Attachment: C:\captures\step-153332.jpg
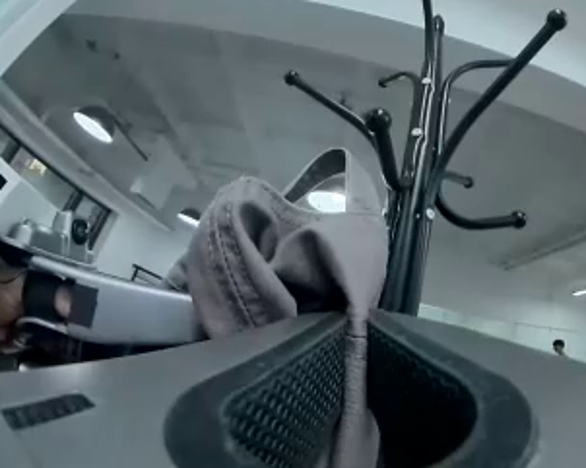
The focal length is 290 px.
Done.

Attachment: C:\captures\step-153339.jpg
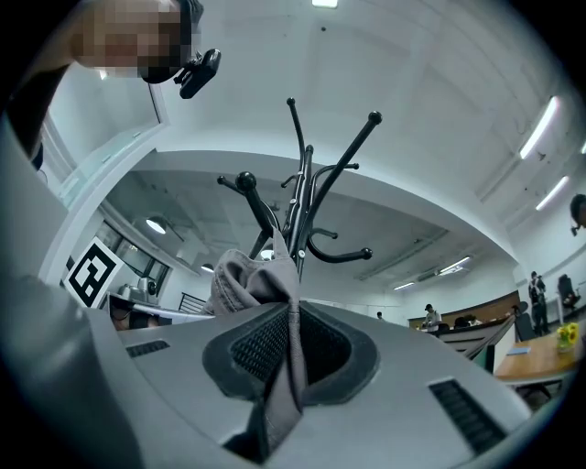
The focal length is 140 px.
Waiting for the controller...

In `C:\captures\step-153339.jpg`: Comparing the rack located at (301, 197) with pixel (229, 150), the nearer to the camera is the rack located at (301, 197).
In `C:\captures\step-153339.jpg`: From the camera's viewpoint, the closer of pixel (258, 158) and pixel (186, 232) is pixel (258, 158).
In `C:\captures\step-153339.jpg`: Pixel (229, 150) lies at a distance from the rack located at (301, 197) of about 0.94 metres.
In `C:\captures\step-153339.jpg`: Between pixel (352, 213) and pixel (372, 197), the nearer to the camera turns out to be pixel (372, 197).
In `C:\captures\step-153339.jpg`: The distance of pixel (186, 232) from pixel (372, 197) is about 4.44 metres.
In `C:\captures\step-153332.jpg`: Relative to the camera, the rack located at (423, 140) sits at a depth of 0.30 metres.
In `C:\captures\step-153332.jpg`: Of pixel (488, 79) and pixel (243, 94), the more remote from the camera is pixel (243, 94).
